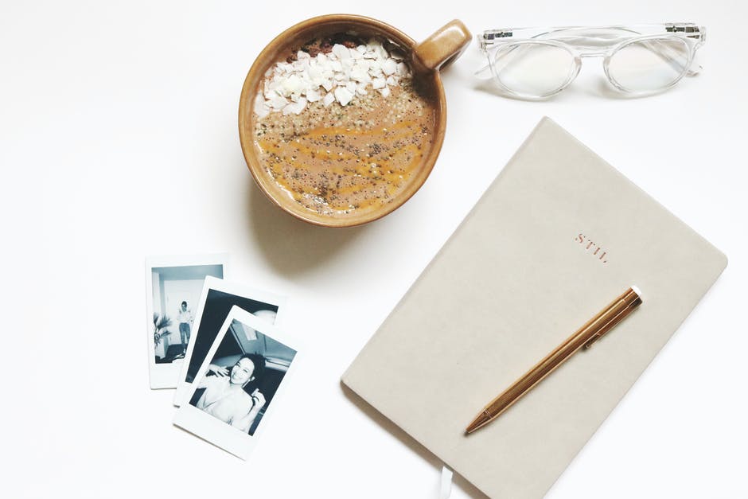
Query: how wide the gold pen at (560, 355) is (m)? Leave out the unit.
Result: 0.009
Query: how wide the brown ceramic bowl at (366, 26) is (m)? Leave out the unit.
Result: 0.119
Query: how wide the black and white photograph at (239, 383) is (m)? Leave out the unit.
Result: 0.053
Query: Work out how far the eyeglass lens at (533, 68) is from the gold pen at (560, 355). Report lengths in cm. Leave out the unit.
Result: 18.3
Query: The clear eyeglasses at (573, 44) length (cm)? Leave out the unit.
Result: 14.4
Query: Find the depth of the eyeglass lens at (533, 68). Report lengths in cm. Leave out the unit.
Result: 48.6
